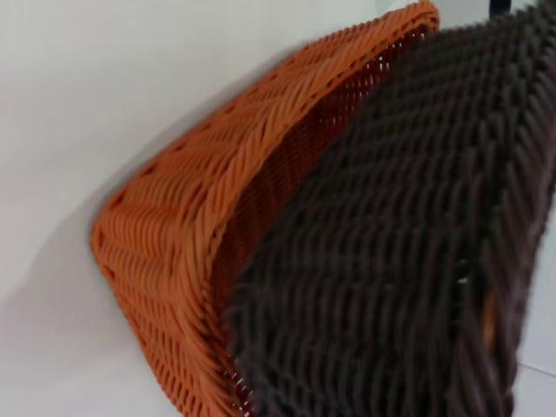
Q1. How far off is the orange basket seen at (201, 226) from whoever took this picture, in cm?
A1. 19.7 centimeters.

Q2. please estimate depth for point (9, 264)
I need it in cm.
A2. 23.3 centimeters.

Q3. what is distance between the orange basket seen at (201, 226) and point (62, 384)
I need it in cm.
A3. 14.2 centimeters.

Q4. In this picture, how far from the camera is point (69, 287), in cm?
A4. 26.4 centimeters.

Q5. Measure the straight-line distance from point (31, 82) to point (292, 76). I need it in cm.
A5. 14.5 centimeters.

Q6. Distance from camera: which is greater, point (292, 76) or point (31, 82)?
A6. Point (292, 76).

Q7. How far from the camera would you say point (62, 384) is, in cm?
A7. 27.5 centimeters.

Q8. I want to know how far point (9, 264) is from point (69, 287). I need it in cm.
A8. 3.7 centimeters.

